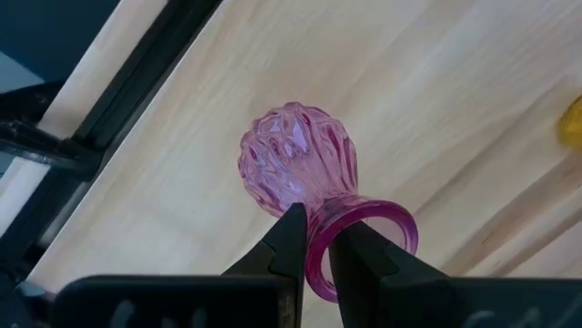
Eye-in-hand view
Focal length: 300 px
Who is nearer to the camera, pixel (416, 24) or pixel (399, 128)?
Pixel (416, 24).
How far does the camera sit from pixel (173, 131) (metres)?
0.182 m.
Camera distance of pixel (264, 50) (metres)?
0.170 m.
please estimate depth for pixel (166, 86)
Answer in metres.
0.171 m.
